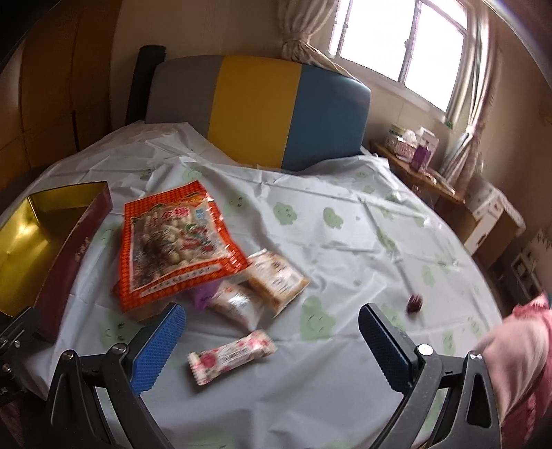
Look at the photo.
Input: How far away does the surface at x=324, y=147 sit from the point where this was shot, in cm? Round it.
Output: 91 cm, roughly.
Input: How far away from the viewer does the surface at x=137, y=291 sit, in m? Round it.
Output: The depth is 0.18 m.
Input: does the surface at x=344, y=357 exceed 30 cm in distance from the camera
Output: no
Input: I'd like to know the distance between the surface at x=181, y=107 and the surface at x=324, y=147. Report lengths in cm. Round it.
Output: Just about 71 cm.
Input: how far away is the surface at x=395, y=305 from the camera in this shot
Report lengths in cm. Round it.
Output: Maybe 27 cm.
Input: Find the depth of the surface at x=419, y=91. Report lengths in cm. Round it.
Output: 91 cm or so.
